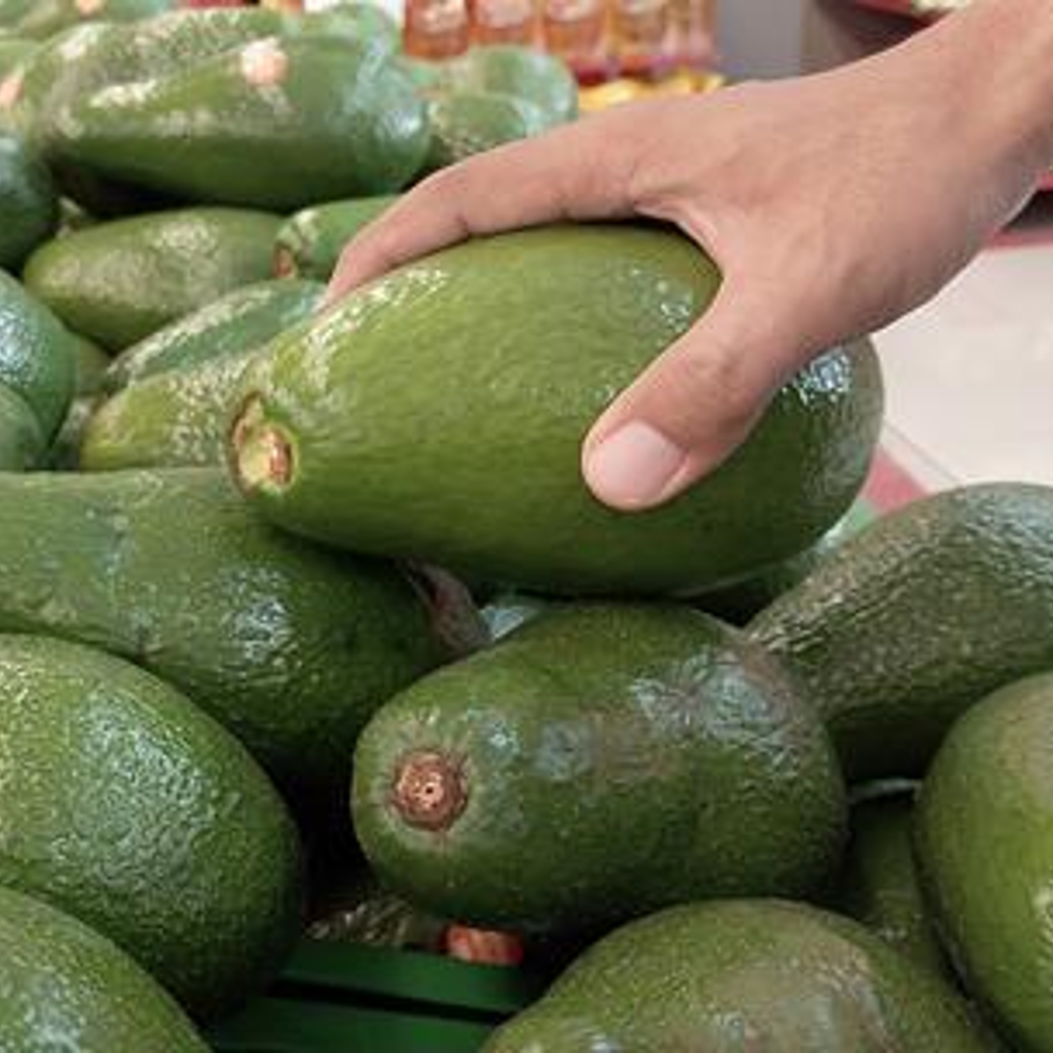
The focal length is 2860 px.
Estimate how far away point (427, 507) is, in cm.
72.6
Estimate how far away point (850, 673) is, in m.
0.777
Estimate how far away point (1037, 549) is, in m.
0.773
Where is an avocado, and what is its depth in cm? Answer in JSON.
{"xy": [476, 406], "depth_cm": 71.4}
